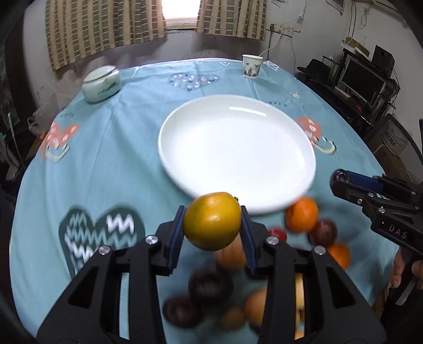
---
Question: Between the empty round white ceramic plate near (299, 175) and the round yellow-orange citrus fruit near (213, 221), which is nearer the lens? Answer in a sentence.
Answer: From the camera's viewpoint, the closer of the round yellow-orange citrus fruit near (213, 221) and the empty round white ceramic plate near (299, 175) is the round yellow-orange citrus fruit.

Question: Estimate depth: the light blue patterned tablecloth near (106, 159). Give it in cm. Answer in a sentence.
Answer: In this image, the depth of the light blue patterned tablecloth near (106, 159) is roughly 24.2cm.

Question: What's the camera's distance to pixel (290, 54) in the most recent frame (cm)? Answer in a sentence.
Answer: By my estimate, pixel (290, 54) in the most recent frame is 99.3cm from the camera.

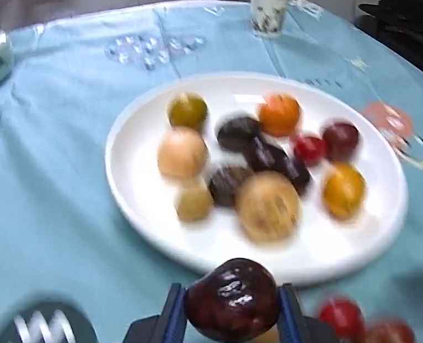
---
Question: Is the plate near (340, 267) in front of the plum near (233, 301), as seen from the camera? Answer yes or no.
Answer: No.

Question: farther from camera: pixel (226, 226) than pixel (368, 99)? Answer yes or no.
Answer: No.

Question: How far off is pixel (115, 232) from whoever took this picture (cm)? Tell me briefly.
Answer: In camera coordinates, pixel (115, 232) has a depth of 24.6cm.

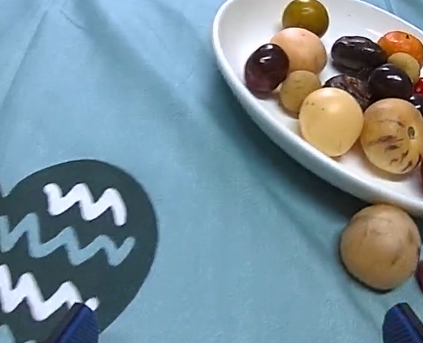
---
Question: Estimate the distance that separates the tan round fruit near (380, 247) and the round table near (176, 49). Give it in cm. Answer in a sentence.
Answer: distance from the tan round fruit near (380, 247) to the round table near (176, 49) is roughly 19.8cm

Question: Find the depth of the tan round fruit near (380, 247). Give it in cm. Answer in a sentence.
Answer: The distance between the lens and the tan round fruit near (380, 247) is 16.3cm.

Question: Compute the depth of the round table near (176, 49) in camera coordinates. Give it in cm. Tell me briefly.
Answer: The round table near (176, 49) is at a depth of 27.9cm.

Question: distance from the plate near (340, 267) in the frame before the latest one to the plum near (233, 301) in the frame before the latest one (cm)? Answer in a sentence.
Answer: The plum near (233, 301) in the frame before the latest one lies at a distance from the plate near (340, 267) in the frame before the latest one of about 12.4cm.

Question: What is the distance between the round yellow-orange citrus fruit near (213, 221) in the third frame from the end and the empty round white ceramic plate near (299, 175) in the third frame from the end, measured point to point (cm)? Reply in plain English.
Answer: Straight-line distance, the round yellow-orange citrus fruit near (213, 221) in the third frame from the end to the empty round white ceramic plate near (299, 175) in the third frame from the end: 19.4cm.

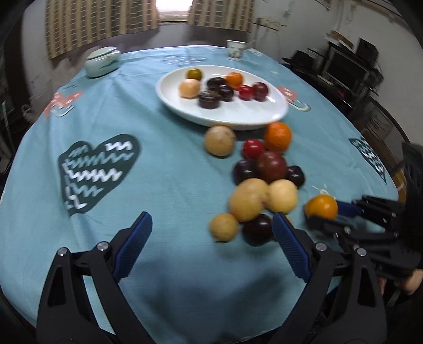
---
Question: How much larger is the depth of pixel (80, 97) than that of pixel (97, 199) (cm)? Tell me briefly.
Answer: The range offset of pixel (80, 97) beyond pixel (97, 199) is 13.5cm.

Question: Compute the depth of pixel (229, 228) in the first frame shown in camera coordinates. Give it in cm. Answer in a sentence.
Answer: The distance between the lens and pixel (229, 228) in the first frame shown is 9.3cm.

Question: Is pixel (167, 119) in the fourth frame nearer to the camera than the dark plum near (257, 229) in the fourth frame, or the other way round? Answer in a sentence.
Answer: Between pixel (167, 119) in the fourth frame and the dark plum near (257, 229) in the fourth frame, the nearer to the camera turns out to be the dark plum near (257, 229) in the fourth frame.

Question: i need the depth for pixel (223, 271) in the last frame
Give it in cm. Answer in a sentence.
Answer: Pixel (223, 271) in the last frame is at a depth of 12.8cm.

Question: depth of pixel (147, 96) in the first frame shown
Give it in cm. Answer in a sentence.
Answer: The picture puts pixel (147, 96) in the first frame shown at a depth of 38.2cm.

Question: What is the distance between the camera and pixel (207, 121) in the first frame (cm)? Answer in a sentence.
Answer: The z-distance from the camera to pixel (207, 121) in the first frame is 30.3cm.

